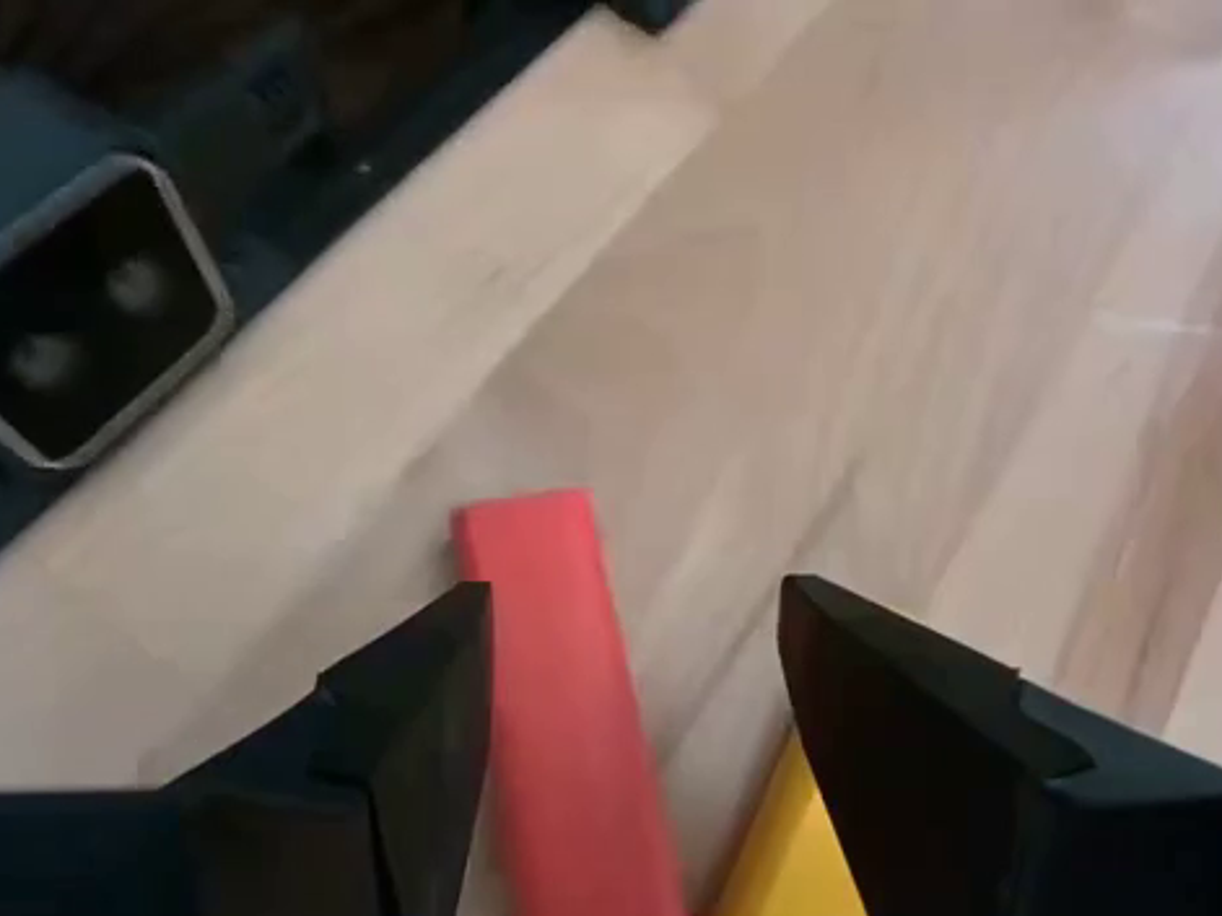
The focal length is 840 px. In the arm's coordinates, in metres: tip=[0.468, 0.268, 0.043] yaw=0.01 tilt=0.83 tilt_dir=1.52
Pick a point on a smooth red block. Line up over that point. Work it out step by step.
Smooth red block: pixel (572, 769)
Going straight down, the gripper lands at: (623, 651)
Offset right in the image ≈ -0.007 m
Offset up in the image ≈ -0.017 m
Image right, in the arm's axes = (cos(yaw), sin(yaw)) = (cos(0.01), sin(0.01)) = (1.000, 0.010)
Image up, in the arm's axes = (-sin(yaw), cos(yaw)) = (-0.010, 1.000)
Move = offset right × image right + offset up × image up = -0.007 × (1.000, 0.010) + (-0.017) × (-0.010, 1.000) = (-0.007, -0.017) m
New position = tip + move = (0.468, 0.268) + (-0.007, -0.017) = (0.461, 0.251) m
Length of the move = √((-0.007)² + (-0.017)²) = 0.018 m
Lined up to begin with (within 0.02 m)? 0.018 < 0.02, so yes
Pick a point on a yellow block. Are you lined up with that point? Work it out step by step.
Yellow block: pixel (792, 893)
Going straight down, the gripper lands at: (623, 651)
Offset right in the image ≈ 0.024 m
Offset up in the image ≈ -0.033 m
Image right, in the arm's axes = (cos(yaw), sin(yaw)) = (cos(0.01), sin(0.01)) = (1.000, 0.010)
Image up, in the arm's axes = (-sin(yaw), cos(yaw)) = (-0.010, 1.000)
Move = offset right × image right + offset up × image up = 0.024 × (1.000, 0.010) + (-0.033) × (-0.010, 1.000) = (0.024, -0.033) m
New position = tip + move = (0.468, 0.268) + (0.024, -0.033) = (0.492, 0.235) m
Length of the move = √(0.024² + (-0.033)²) = 0.041 m
Lined up (within 0.02 m)? 0.041 ≥ 0.02, so no
